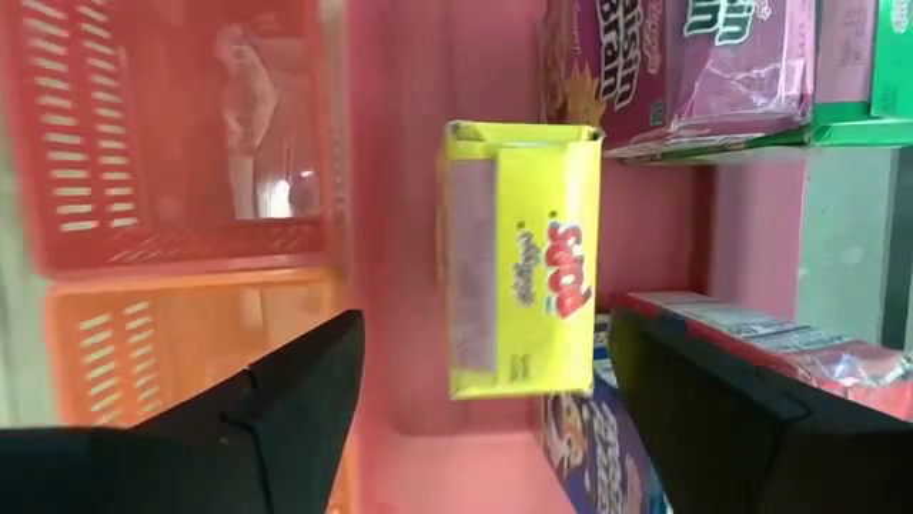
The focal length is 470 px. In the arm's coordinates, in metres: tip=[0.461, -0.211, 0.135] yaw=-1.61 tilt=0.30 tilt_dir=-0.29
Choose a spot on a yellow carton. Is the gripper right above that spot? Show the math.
Yellow carton: at (521, 257)
Going straight down, the gripper lands at: (493, 325)
Error right in the picture ≈ 0.006 m
Error up in the picture ≈ 0.017 m
Picture right, in the arm's axes = (cos(yaw), sin(yaw)) = (cos(-1.61), sin(-1.61)) = (-0.039, -0.999)
Picture up, in the arm's axes = (-sin(yaw), cos(yaw)) = (0.999, -0.039)
Move = error right · picture right + error up · picture up = 0.006 · (-0.039, -0.999) + 0.017 · (0.999, -0.039) = (0.017, -0.007) m
Target = tip + move = (0.461, -0.211) + (0.017, -0.007) = (0.478, -0.218) m
Length of the move = √(0.017² + (-0.007)²) = 0.018 m
Lined up (within 0.02 m)? 0.018 < 0.02, so yes
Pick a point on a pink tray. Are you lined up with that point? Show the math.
Pink tray: at (385, 214)
Going straight down, the gripper lands at: (493, 325)
Error right in the picture ≈ -0.036 m
Error up in the picture ≈ 0.031 m
Picture right, in the arm's axes = (cos(yaw), sin(yaw)) = (cos(-1.61), sin(-1.61)) = (-0.039, -0.999)
Picture up, in the arm's axes = (-sin(yaw), cos(yaw)) = (0.999, -0.039)
Move = error right · picture right + error up · picture up = -0.036 · (-0.039, -0.999) + 0.031 · (0.999, -0.039) = (0.032, 0.035) m
Target = tip + move = (0.461, -0.211) + (0.032, 0.035) = (0.493, -0.176) m
Length of the move = √(0.032² + 0.035²) = 0.047 m
Lined up (within 0.02 m)? 0.047 ≥ 0.02, so no
